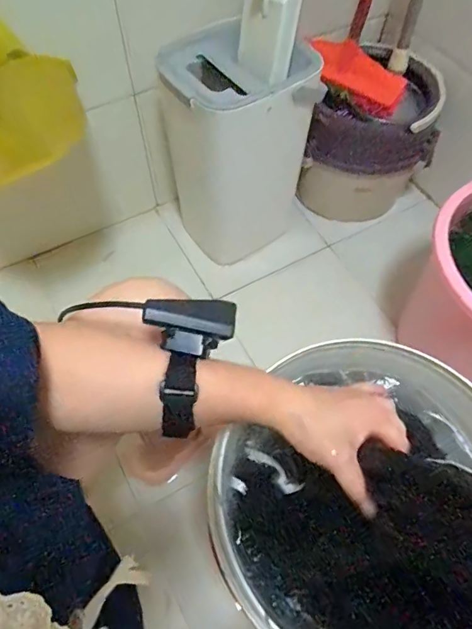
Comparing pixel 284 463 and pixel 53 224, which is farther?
pixel 53 224

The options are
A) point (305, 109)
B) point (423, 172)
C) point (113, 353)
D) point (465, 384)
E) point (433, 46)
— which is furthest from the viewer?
point (423, 172)

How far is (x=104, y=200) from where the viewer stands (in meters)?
0.881

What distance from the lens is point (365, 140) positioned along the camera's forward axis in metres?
0.838

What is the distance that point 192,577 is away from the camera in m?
0.656

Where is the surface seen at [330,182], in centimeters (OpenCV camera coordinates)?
(19.4, -27.3, 90.4)

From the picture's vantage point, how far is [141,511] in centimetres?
68.1

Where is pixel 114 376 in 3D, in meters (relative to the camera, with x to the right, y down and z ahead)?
(-0.083, 0.043, 0.302)

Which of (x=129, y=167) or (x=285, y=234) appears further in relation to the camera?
(x=285, y=234)

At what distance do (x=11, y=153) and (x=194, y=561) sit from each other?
706mm

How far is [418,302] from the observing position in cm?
77.2

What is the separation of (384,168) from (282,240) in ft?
0.808

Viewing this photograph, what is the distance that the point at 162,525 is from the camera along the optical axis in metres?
0.679

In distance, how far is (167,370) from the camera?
12.34 inches

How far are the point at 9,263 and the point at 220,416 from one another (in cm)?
73.9

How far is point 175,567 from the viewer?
660 mm

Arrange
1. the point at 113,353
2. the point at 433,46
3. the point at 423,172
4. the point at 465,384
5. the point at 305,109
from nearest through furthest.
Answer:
the point at 113,353 → the point at 465,384 → the point at 305,109 → the point at 433,46 → the point at 423,172

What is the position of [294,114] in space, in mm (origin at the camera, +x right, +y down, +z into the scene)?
(91, -315, 690)

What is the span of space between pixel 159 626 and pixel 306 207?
2.610 feet

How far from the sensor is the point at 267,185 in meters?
0.836

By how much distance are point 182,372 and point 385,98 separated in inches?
28.05

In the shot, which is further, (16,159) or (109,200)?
(109,200)

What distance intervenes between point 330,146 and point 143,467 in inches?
26.52
